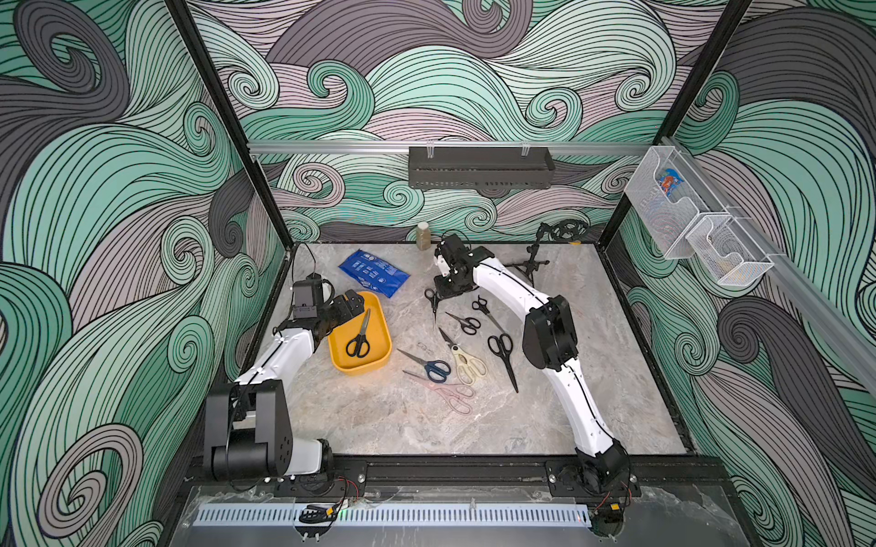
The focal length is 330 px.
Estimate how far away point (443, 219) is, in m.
1.201
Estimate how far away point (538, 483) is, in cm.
75.3
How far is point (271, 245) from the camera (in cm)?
116.5
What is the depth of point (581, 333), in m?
0.999
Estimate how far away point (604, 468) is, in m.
0.640
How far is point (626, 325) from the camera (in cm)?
101.3
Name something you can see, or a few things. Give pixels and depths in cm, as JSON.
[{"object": "large black scissors", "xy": [501, 346], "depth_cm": 96.8}, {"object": "blue handled scissors", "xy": [437, 370], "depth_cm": 91.1}, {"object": "white perforated cable duct", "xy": [207, 514], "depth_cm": 70.6}, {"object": "black base rail", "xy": [668, 477], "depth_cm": 75.9}, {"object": "cream kitchen shears", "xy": [467, 366], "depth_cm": 92.0}, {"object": "black mini tripod", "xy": [567, 231], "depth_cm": 93.2}]
